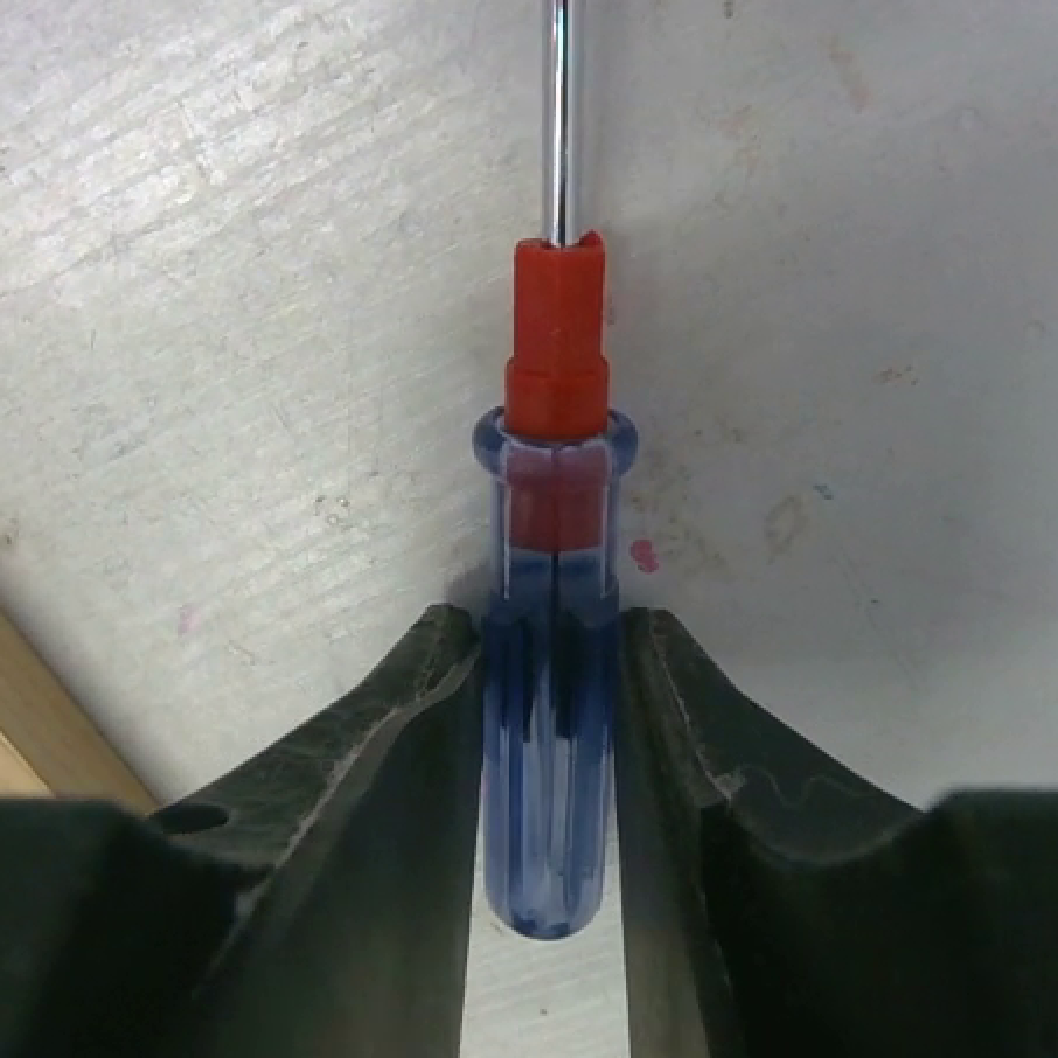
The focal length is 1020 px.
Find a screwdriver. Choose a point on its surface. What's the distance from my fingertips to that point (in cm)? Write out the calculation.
Where the fingertips would meet: at (546, 623), depth ≈ 14.9 cm
Screwdriver: at (550, 442), depth ≈ 12.4 cm
Forward = object depth - fingertip depth = 12.4 - 14.9 = -2.5 cm
Right of the fingertips ≈ 0.1 cm
Down from the fingertips ≈ -2.5 cm
Total distance = √(forward² + right² + down²) = √((-2.5)² + 0.1² + (-2.5)²) = 3.5 cm
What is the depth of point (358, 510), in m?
0.14
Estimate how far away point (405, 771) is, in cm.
8.7
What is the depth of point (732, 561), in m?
0.15
